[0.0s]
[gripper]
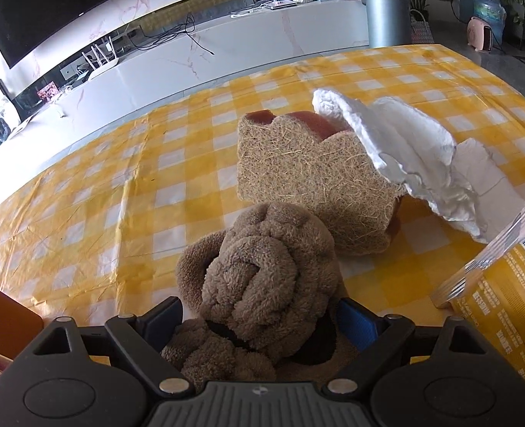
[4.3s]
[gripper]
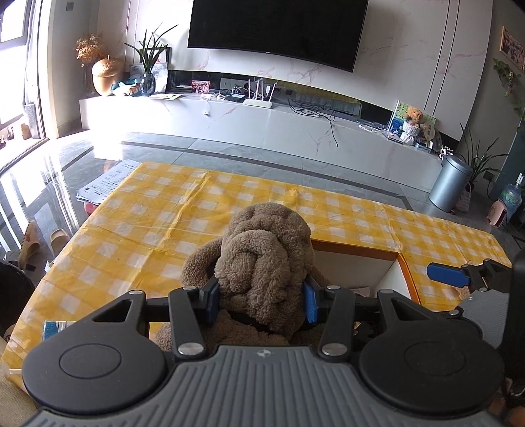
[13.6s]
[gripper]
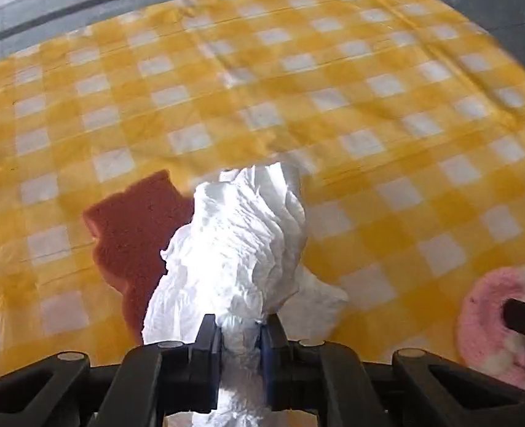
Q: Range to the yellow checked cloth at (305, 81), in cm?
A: Somewhere near 38.8 cm.
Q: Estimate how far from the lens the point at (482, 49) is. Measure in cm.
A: 43.0 cm or so.
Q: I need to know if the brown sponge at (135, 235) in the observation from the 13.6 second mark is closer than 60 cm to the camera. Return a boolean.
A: True
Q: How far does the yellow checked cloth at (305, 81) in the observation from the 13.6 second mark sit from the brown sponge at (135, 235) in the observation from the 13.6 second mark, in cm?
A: ~21.2 cm
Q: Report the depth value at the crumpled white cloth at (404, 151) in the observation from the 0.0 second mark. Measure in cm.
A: Maybe 11.5 cm.
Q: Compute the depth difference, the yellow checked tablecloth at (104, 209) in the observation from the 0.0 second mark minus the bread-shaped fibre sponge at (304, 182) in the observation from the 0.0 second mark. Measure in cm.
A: 9.7 cm more distance.
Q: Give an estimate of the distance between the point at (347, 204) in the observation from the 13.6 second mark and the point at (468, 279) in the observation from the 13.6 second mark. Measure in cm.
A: I get 9.8 cm.
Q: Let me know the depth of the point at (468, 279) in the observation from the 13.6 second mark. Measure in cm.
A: It's 28.0 cm away.
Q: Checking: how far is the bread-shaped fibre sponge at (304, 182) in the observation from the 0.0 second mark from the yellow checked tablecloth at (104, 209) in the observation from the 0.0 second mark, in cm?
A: Best guess: 21.1 cm.
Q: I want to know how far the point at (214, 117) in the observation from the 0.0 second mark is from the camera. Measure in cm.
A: 32.3 cm, roughly.
